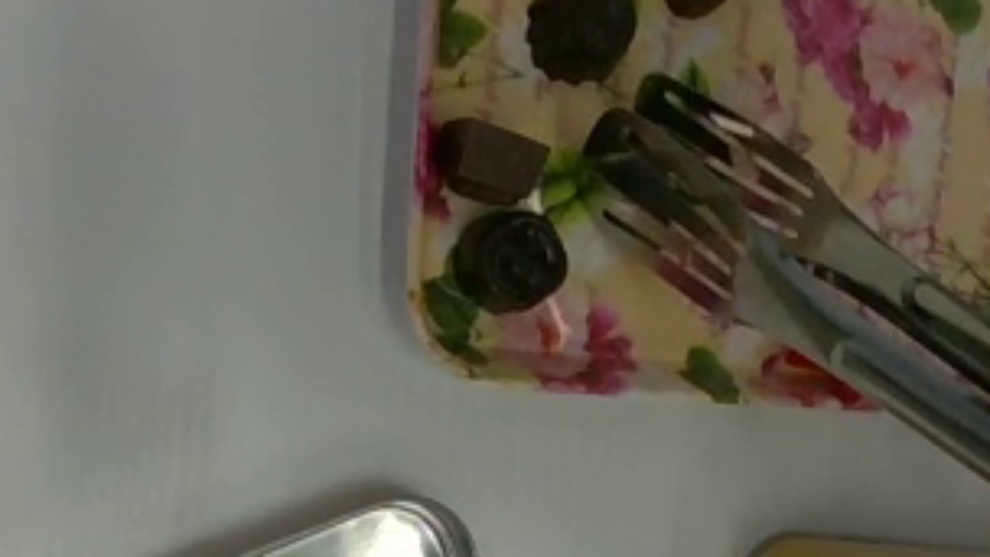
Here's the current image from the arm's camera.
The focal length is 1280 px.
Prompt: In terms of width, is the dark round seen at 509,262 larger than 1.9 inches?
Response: No.

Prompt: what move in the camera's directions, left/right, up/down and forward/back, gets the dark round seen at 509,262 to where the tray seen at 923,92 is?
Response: Right 5 inches, then up 2 inches, then forward 2 inches.

